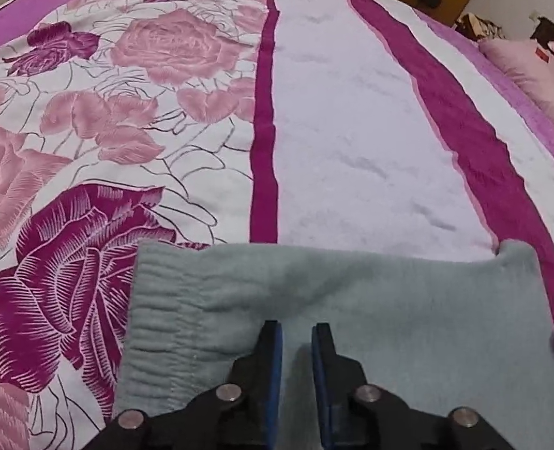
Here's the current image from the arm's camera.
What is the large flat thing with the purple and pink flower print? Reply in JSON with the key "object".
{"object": "bedsheet"}
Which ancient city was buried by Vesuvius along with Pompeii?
Herculaneum was also buried when Vesuvius erupted in 79 AD.
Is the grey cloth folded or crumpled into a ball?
The grey cloth looks folded and lies fairly flat.
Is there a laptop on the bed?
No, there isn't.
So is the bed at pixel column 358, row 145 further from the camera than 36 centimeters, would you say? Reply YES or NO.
NO.
